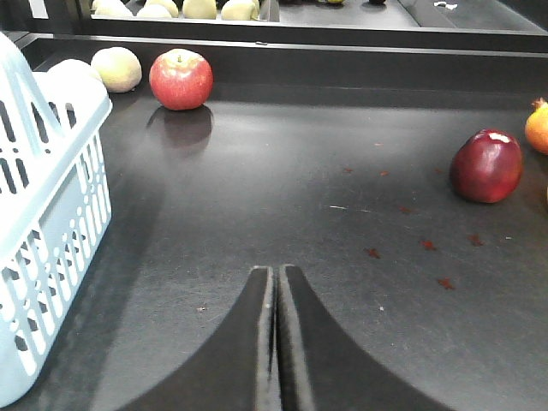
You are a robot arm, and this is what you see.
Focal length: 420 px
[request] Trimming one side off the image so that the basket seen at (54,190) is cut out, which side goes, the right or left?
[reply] Left
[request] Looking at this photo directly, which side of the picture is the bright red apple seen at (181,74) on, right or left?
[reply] Left
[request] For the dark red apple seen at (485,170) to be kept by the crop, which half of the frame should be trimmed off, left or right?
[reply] Left
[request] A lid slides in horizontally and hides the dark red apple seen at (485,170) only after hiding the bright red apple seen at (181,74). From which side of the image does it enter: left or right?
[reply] Left
